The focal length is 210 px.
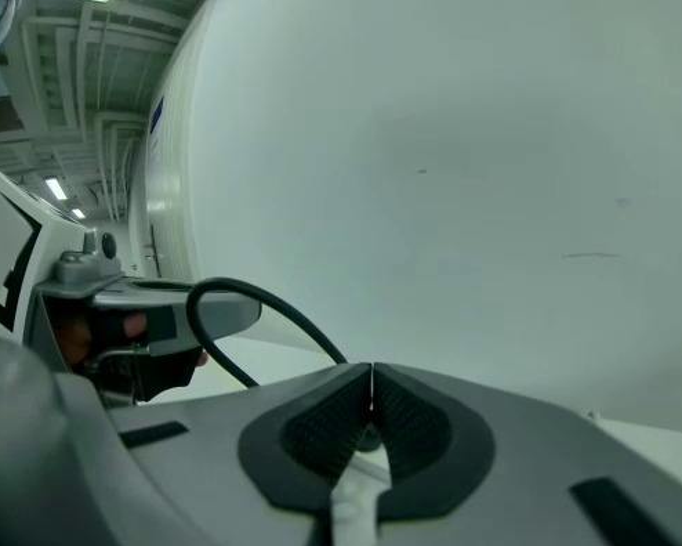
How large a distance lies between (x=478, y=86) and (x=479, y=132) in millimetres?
43

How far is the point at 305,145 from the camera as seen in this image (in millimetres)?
226

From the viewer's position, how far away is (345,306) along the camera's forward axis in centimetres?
25.2

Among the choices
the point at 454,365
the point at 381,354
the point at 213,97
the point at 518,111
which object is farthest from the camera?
the point at 213,97

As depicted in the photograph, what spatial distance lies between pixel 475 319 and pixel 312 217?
0.21m

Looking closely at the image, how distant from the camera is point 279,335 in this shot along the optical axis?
14.39 inches

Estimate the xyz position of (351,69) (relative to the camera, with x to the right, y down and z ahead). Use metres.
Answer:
(0.003, -0.218, 0.168)

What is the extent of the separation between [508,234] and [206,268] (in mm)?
583

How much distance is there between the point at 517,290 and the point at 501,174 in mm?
98

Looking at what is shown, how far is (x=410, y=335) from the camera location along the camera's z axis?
0.695ft

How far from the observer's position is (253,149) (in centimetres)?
28.6

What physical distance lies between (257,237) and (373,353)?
24.2cm

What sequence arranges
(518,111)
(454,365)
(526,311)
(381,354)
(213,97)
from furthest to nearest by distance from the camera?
1. (213,97)
2. (381,354)
3. (454,365)
4. (526,311)
5. (518,111)

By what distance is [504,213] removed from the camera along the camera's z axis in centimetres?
13.0

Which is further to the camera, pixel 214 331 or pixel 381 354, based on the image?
pixel 381 354

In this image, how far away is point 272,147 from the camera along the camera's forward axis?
10.22 inches

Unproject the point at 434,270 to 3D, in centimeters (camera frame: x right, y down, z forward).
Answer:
(8.5, -0.2, 17.8)

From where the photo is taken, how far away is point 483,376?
173 mm

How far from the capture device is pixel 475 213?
14.4 cm

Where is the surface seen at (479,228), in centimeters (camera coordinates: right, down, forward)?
(11.3, -3.6, 14.5)

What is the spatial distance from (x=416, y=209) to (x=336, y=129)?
12.6cm

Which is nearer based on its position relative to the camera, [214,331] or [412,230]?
[214,331]

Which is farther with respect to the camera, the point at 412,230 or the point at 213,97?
the point at 213,97
